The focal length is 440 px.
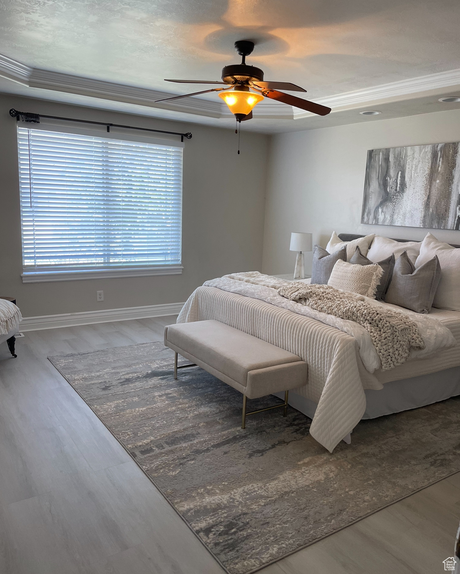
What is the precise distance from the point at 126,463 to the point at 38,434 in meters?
0.66

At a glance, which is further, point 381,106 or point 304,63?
point 381,106

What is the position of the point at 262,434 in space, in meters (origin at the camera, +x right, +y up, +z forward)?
(0.21, -0.93, 2.81)

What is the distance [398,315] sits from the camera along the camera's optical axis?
297 centimetres

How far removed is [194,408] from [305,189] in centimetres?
347

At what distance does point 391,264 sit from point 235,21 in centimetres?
220

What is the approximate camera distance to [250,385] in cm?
268

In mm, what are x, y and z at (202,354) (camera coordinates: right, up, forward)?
(-198, -484, 3160)

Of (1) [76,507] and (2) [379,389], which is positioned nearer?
(1) [76,507]

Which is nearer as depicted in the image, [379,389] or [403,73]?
[379,389]

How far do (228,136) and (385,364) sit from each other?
13.2 feet

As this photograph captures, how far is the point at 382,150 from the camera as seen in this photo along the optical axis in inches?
183

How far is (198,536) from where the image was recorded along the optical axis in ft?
6.32

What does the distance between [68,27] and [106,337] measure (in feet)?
9.31

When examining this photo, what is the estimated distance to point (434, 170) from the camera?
4180mm

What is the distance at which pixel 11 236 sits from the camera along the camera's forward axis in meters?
4.54

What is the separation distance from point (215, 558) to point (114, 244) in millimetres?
4001

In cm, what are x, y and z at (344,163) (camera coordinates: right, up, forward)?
(132, 142, 511)

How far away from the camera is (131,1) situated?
248cm

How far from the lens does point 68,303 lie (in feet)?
16.4

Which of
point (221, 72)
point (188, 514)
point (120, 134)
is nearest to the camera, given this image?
point (188, 514)

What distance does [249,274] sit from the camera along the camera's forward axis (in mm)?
4383

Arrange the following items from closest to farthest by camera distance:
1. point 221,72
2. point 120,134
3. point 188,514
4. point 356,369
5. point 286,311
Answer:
1. point 188,514
2. point 356,369
3. point 286,311
4. point 221,72
5. point 120,134
